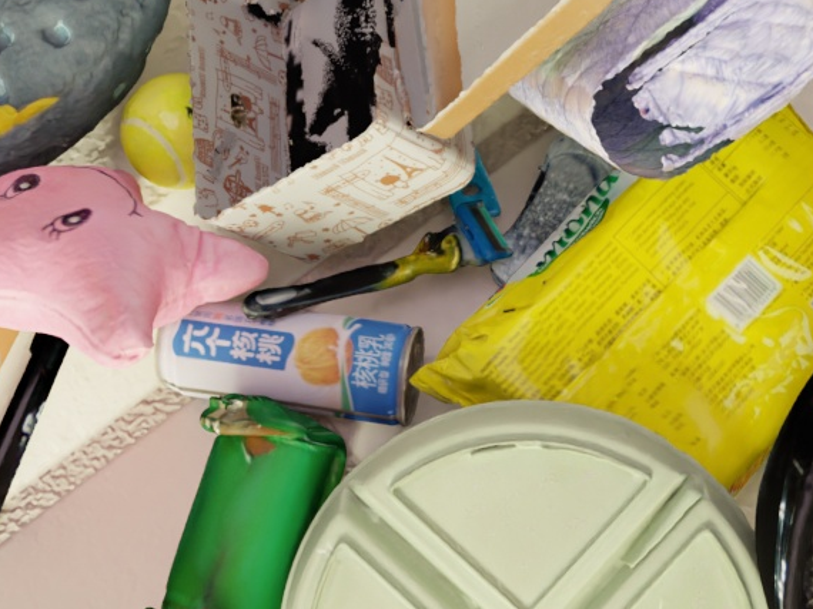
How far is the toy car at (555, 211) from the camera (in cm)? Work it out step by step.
Opposite edges: (572, 139), (497, 284)
True size parallel to the image plane ≈ 8.7 cm
Size in pixels = √((572 − 497)² + (284 − 139)²) = 163 px
Focal length ≈ 1310 px
Depth = focal length × true size / size in pixels = 1310 × 8.7 / 163 = 69.9 cm
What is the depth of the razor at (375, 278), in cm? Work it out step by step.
Opposite edges: (250, 319), (494, 225)
True size parallel to the image plane ≈ 13.6 cm
Size in pixels = √((494 − 250)² + (319 − 225)²) = 261 px
Depth = focal length × true size / size in pixels = 1310 × 13.6 / 261 = 68.3 cm
